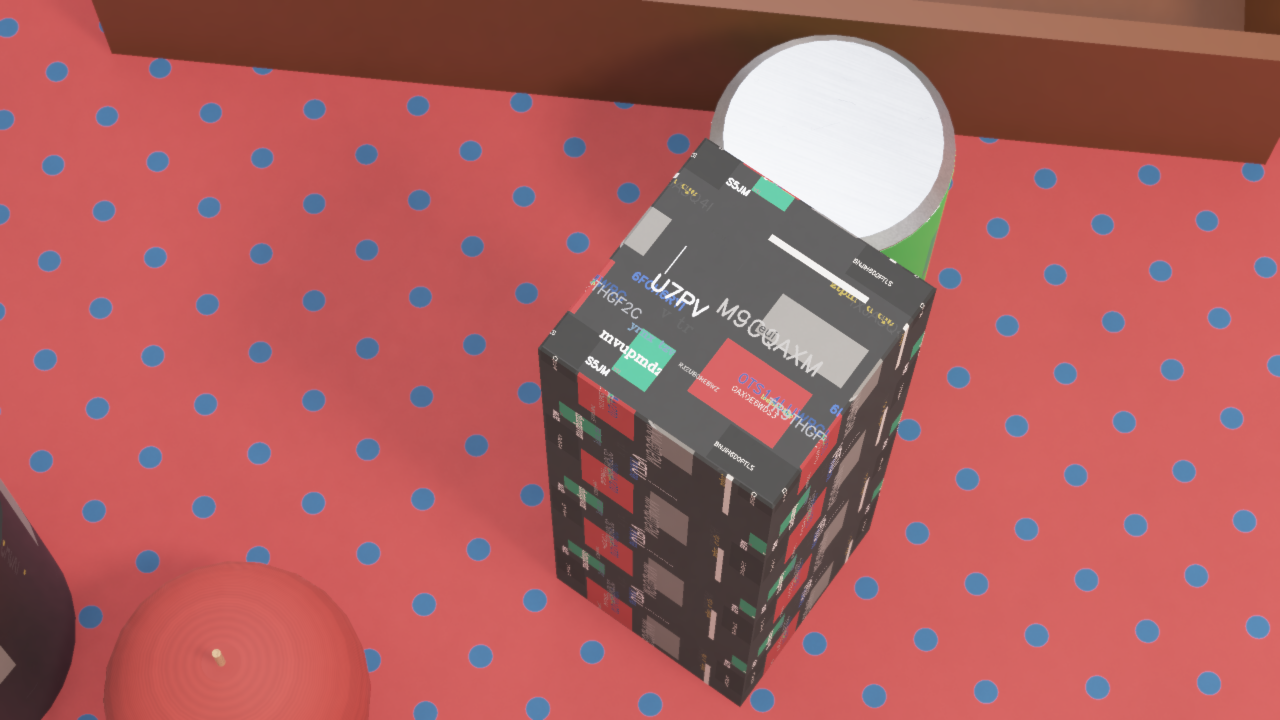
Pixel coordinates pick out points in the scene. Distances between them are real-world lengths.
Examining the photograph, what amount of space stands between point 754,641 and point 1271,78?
25.5 cm

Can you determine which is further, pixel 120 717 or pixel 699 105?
pixel 699 105

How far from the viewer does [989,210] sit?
0.930m

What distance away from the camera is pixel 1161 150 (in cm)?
93.4

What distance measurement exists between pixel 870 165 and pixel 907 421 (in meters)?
0.119

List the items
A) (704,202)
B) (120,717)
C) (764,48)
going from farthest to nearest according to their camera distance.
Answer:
1. (764,48)
2. (120,717)
3. (704,202)

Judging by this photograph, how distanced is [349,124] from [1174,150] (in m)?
0.283

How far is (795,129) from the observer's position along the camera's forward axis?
81.8cm

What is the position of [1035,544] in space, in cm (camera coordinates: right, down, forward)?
(12.8, 6.0, 88.7)

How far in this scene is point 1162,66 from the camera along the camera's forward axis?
87.8cm

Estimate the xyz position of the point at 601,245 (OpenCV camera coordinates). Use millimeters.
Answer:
(-13, -39, 924)

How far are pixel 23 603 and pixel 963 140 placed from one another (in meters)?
0.355

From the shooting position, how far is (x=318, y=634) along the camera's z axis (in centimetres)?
80.9

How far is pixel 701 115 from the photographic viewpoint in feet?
3.090

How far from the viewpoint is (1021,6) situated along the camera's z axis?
0.954m

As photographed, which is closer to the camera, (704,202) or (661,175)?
(704,202)

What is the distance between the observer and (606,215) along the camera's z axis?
36.54 inches

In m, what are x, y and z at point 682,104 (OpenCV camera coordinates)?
(0.015, -0.088, 0.940)

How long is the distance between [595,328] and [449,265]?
0.237m

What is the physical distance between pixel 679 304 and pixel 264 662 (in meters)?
0.188

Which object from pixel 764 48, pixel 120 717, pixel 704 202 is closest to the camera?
pixel 704 202

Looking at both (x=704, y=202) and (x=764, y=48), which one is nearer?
(x=704, y=202)

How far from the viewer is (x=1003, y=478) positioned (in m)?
0.895
